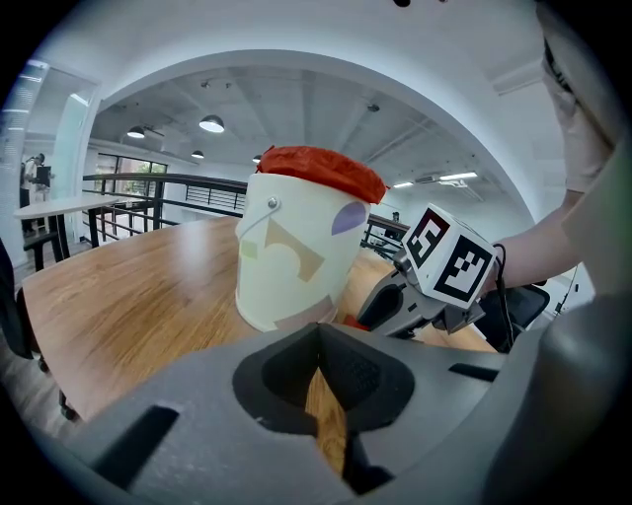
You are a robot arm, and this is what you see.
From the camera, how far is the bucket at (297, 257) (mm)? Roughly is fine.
154 mm or so.

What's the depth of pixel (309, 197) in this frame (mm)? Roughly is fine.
Estimated at 137 mm.

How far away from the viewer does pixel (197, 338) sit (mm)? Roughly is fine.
135 mm or so.

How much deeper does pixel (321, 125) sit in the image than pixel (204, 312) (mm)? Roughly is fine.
by 3569 mm

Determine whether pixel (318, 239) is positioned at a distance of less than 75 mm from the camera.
No.

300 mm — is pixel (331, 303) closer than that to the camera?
Yes.

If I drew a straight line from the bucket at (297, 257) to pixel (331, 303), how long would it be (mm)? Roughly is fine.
Somewhere around 91 mm.

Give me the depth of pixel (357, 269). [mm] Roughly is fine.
Depth: 539 mm.

